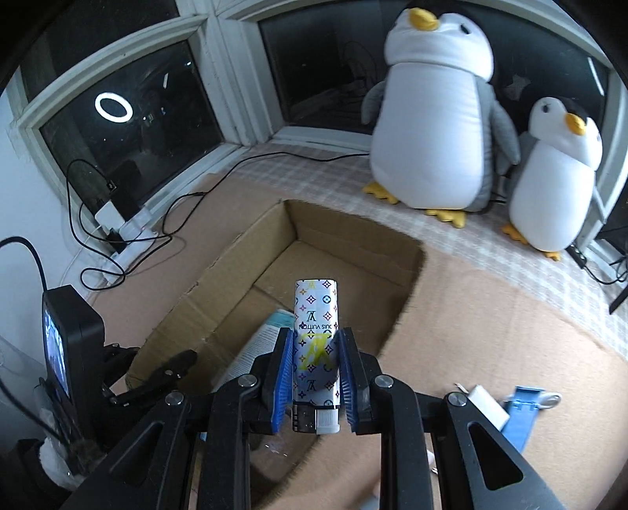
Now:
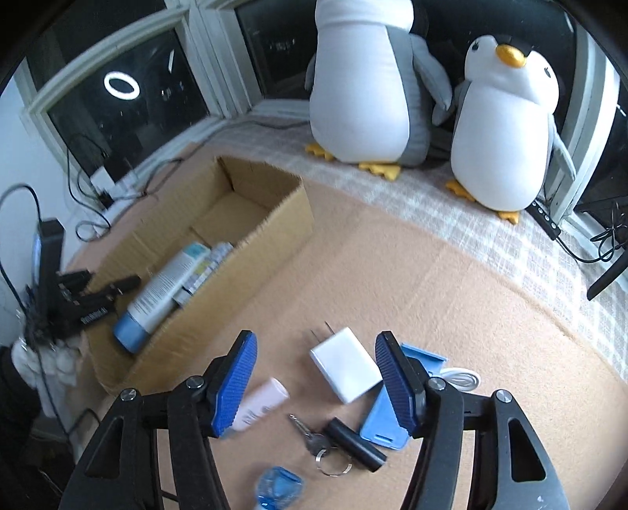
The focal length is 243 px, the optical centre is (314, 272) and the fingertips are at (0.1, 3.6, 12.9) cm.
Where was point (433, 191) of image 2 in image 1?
[494, 236]
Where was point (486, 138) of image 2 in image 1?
[548, 194]
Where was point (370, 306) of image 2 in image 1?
[479, 359]
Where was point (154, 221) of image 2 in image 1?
[212, 282]
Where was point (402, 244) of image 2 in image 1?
[488, 296]
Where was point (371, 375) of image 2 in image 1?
[503, 418]
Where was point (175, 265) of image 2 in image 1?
[259, 339]
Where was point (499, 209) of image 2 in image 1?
[547, 250]
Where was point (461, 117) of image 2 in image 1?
[525, 171]
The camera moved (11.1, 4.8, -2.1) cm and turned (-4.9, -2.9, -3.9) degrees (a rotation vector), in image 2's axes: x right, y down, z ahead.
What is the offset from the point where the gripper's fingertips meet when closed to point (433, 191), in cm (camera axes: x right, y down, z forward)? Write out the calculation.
Match in image 1: (494, 236)
Lens distortion: too large to triangulate
Depth by eye ≈ 26.0 cm
Right of the camera ≈ 14.5 cm
Down from the camera ≈ -10.0 cm
Offset = (right, down, depth) − fingertips = (14.5, -10.0, 26.0) − (0.1, 3.6, 12.9) = (14.4, -13.6, 13.1) cm
Would the fingertips close on that exact spot? no
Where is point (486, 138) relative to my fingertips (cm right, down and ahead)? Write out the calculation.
Match in image 1: (548, 194)
Lens distortion: too large to triangulate
Depth by eye ≈ 16.7 cm
Right of the camera ≈ 16.9 cm
Down from the camera ≈ -13.3 cm
Offset = (right, down, depth) − fingertips = (16.9, -13.3, 16.7) − (0.1, 3.6, 12.9) = (16.8, -16.9, 3.8) cm
Would the fingertips close on that exact spot? no
